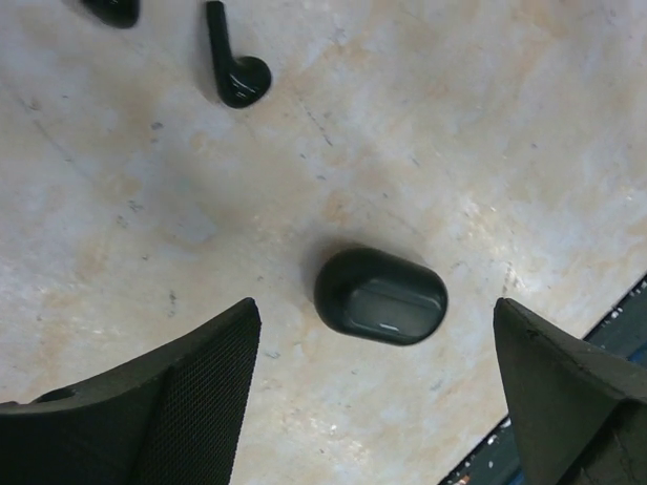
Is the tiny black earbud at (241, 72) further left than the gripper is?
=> yes
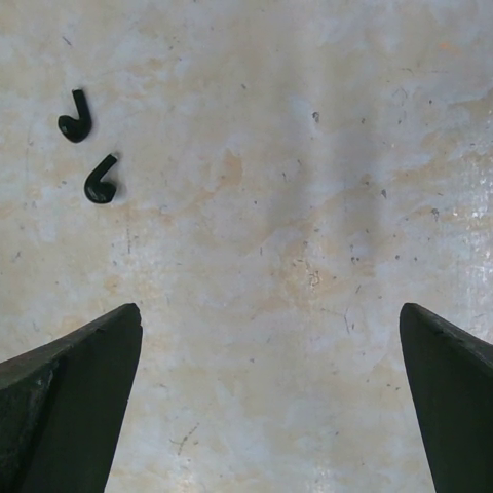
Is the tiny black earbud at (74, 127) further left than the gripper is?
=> yes
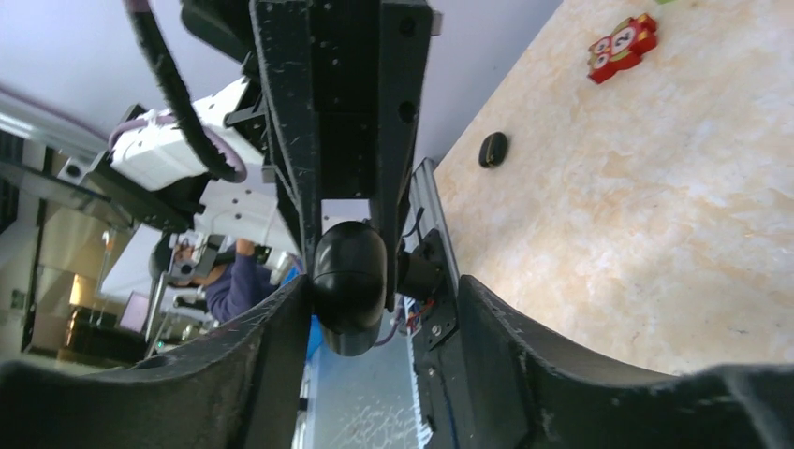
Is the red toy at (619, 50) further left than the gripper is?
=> no
